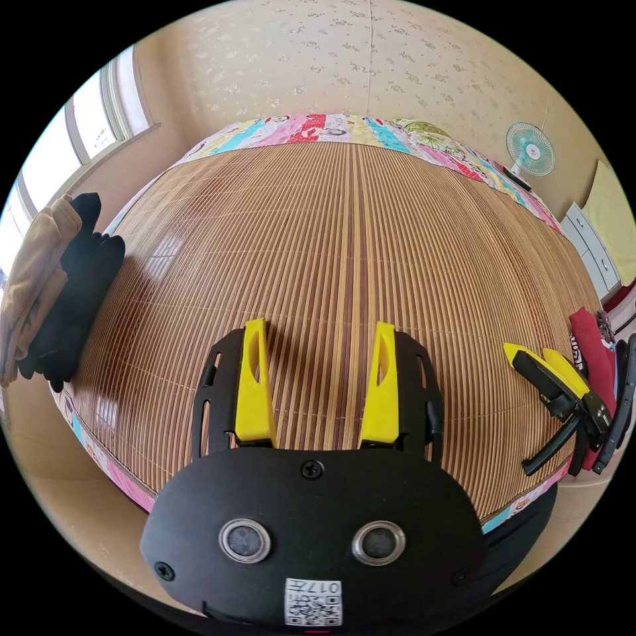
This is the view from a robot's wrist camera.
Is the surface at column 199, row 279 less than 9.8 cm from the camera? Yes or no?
No.
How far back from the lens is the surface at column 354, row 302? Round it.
~20 cm.
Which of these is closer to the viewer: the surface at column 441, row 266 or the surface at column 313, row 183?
The surface at column 441, row 266.
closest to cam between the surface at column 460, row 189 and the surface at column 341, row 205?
The surface at column 341, row 205.
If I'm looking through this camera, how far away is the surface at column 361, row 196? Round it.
~29 cm.
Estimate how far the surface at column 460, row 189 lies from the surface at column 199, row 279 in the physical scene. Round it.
~66 cm.
